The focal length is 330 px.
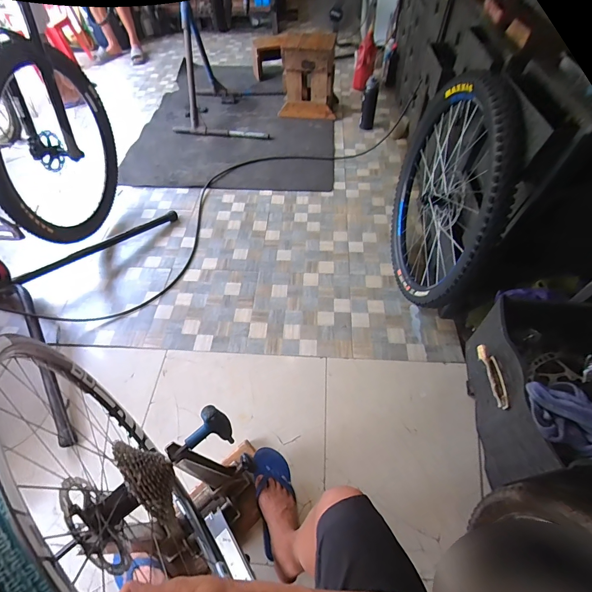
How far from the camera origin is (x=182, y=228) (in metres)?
1.593

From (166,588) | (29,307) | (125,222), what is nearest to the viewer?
(166,588)

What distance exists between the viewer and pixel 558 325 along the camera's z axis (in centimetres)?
66.1

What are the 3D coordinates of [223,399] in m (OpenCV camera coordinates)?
(-0.245, 0.351, 1.102)

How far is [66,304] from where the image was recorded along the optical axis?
1377 mm

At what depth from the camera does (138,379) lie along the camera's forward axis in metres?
1.155

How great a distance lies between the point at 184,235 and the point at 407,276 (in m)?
1.040

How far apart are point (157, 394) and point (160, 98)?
2216 mm

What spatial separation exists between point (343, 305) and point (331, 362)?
0.266 m

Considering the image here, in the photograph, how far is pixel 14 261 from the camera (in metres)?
1.450

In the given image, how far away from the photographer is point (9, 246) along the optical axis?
1.601 meters

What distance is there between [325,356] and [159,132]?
1.832 m

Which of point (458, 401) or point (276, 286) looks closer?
point (458, 401)

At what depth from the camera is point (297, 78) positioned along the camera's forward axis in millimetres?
2028

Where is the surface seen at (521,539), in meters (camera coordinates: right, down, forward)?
(0.398, 0.429, 0.574)

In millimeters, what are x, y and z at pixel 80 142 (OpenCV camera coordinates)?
(-962, -687, 1455)

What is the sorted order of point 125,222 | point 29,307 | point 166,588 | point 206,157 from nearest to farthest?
1. point 166,588
2. point 29,307
3. point 125,222
4. point 206,157

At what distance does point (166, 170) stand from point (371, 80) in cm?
131.3

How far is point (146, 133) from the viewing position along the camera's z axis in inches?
81.59

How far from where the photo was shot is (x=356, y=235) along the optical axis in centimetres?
154.9

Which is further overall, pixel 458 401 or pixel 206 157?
pixel 206 157

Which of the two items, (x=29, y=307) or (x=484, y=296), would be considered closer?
(x=484, y=296)

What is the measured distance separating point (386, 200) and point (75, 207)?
149.4 centimetres
